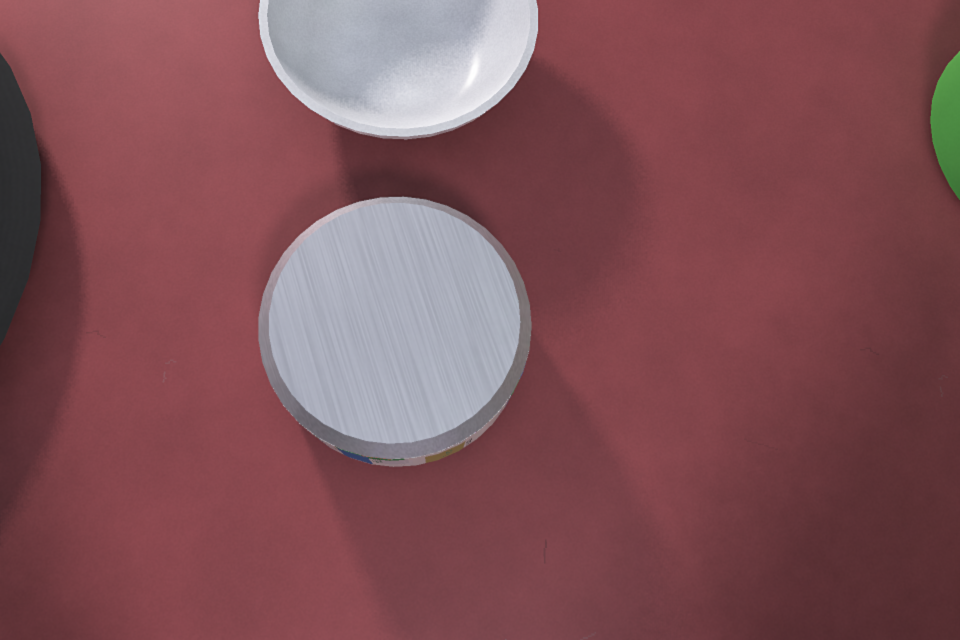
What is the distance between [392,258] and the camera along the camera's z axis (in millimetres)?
237

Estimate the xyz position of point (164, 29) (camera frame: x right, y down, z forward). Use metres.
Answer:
(-0.123, -0.114, 0.295)

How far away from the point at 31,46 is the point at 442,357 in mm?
207

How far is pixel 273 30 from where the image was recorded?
26.7cm

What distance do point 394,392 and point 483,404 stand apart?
2.7 centimetres

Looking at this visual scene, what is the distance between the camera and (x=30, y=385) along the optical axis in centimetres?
25.4

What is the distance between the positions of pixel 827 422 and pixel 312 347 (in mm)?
180

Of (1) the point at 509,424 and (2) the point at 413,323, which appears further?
(1) the point at 509,424

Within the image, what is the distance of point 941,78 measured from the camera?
0.30 m

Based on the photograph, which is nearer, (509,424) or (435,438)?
(435,438)

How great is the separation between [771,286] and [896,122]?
0.301ft

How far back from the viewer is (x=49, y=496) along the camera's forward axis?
245mm

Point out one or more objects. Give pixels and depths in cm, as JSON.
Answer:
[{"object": "can", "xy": [395, 330], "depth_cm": 23.1}]

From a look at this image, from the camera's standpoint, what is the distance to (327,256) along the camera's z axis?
236mm

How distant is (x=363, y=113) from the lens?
28.2 cm

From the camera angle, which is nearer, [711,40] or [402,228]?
[402,228]

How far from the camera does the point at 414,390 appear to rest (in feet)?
0.74

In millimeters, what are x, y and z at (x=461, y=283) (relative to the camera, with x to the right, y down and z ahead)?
(-6, -11, 236)
